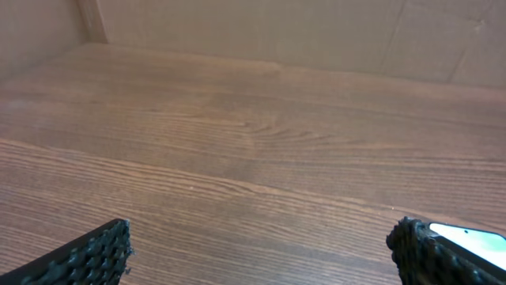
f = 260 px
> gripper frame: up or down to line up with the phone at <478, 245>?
down
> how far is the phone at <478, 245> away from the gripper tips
27.9cm
